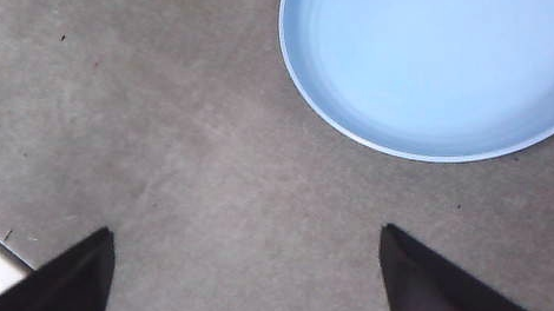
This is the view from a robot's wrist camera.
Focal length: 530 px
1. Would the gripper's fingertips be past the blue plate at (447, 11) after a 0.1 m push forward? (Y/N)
N.
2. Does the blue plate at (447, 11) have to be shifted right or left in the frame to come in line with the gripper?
left
